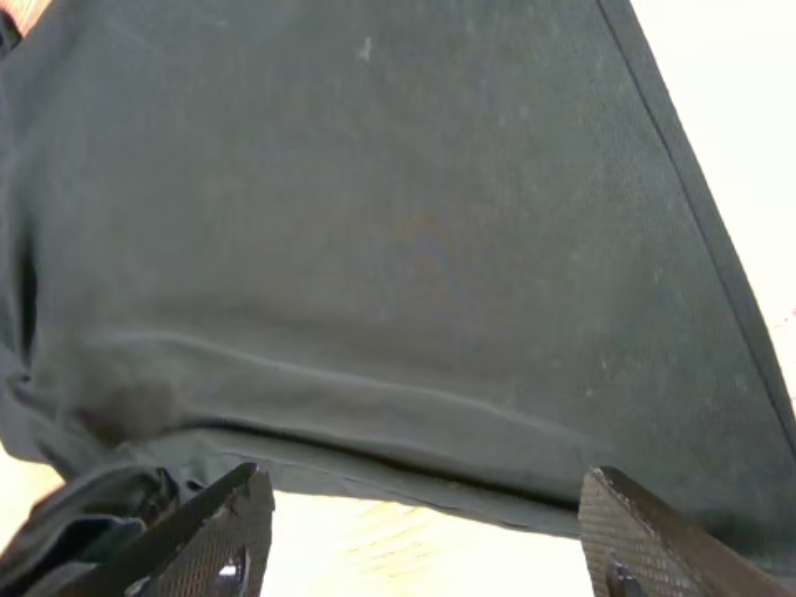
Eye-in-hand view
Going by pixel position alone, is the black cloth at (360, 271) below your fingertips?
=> No.
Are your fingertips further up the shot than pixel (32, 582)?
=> Yes.
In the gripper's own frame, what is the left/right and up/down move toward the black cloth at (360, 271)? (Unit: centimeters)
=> The gripper should go 3.6 cm left and 3.6 cm down.
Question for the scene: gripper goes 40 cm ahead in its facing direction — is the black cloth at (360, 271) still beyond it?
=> no
